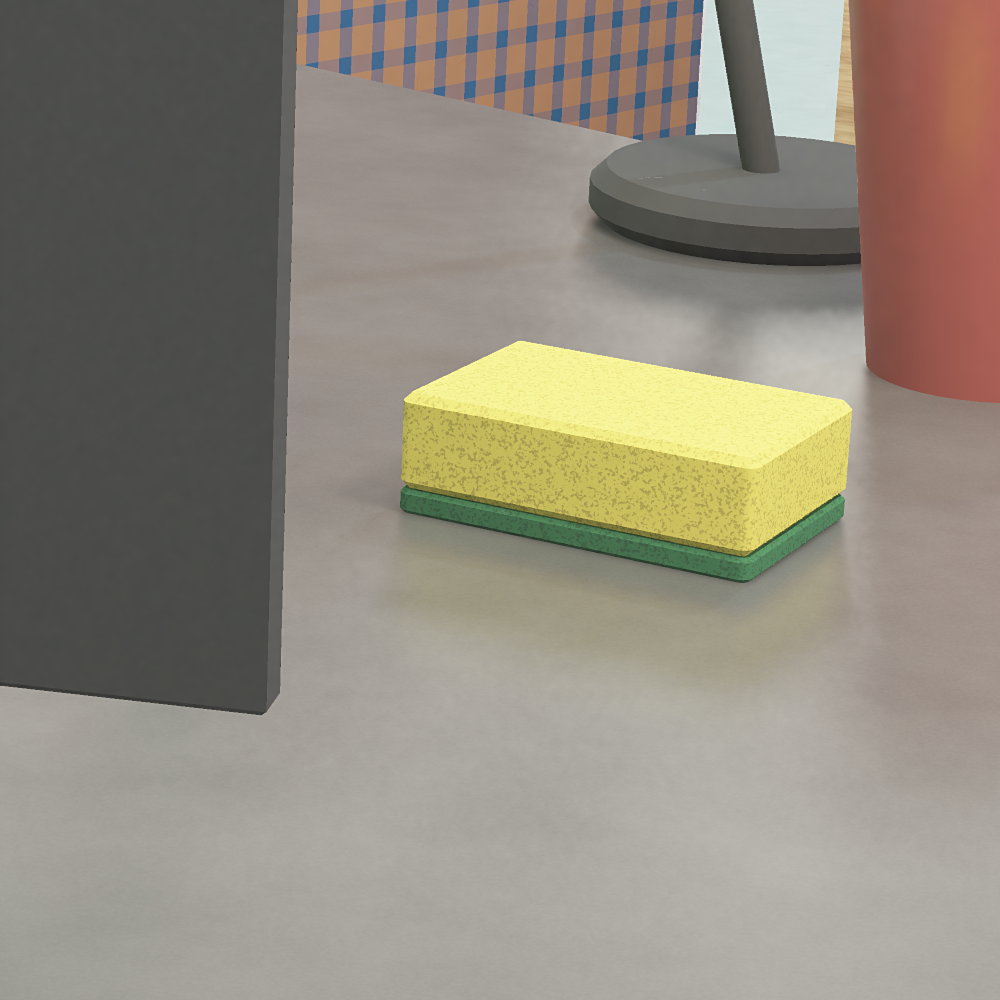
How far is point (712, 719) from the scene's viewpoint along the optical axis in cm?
70.8

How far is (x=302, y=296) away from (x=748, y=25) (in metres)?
0.182

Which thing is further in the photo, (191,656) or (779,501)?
(779,501)

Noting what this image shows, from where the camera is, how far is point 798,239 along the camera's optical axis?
3.473 feet

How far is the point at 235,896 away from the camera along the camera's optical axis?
61.8cm

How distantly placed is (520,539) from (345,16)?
4.482 ft

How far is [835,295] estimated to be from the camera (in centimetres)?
103.5

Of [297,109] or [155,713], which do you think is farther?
[297,109]

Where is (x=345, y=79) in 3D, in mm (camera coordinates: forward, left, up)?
(1306, 58, 157)

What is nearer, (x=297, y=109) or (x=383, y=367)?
(x=383, y=367)

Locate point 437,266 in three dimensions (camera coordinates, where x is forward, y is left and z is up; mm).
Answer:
(1047, 19, 70)

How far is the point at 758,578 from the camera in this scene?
31.15 inches

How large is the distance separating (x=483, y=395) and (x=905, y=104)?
16.6 centimetres

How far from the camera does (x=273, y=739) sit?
688 millimetres

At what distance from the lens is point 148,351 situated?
49.5 centimetres

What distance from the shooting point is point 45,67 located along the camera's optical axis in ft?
1.592
